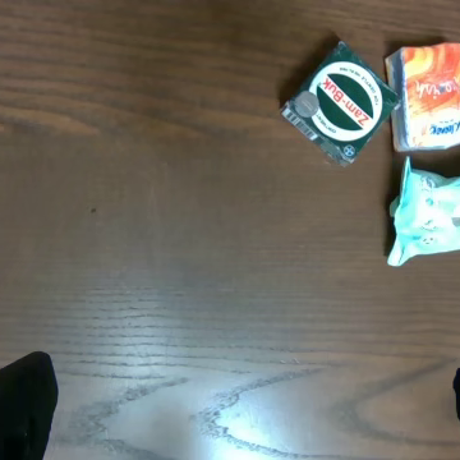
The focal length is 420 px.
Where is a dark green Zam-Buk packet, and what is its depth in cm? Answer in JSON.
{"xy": [344, 102], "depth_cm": 29.7}
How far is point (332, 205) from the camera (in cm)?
32.5
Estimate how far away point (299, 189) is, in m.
0.32
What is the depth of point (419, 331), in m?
0.34
